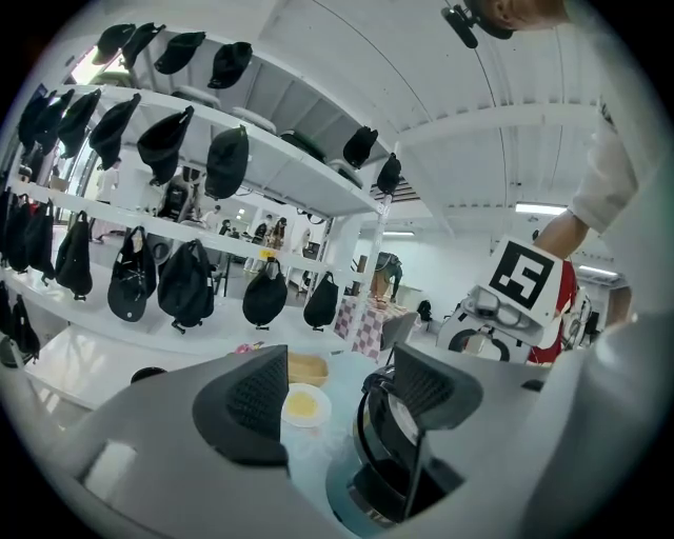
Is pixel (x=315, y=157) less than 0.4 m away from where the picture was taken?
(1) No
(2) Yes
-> (1) No
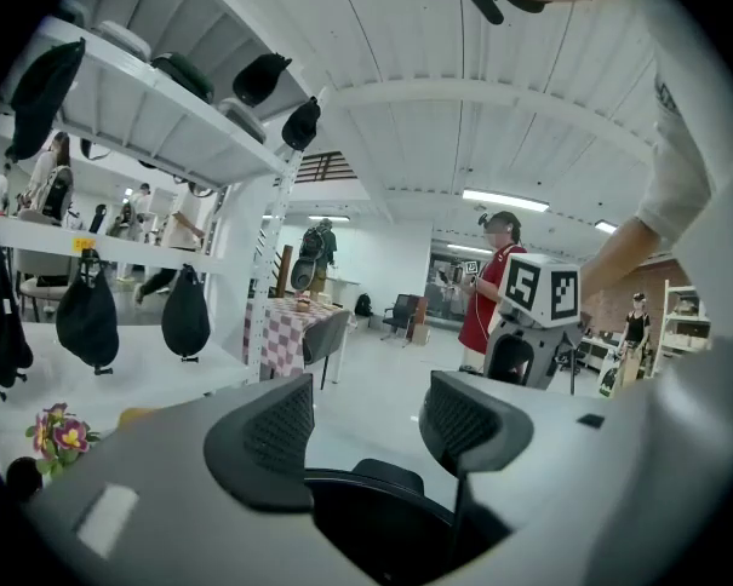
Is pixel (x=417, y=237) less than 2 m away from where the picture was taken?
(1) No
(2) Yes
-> (1) No
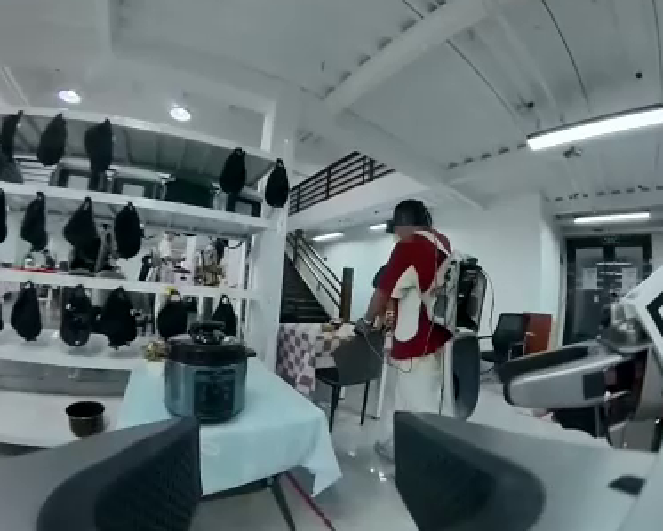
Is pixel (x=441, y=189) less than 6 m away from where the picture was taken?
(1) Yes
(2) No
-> (1) Yes
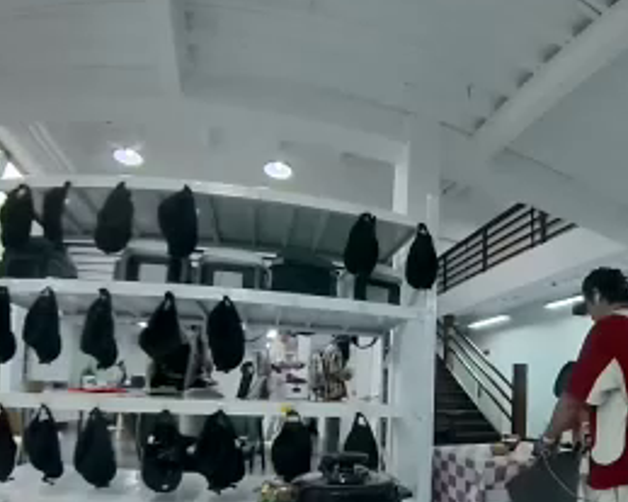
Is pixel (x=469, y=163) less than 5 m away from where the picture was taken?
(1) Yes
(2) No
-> (1) Yes
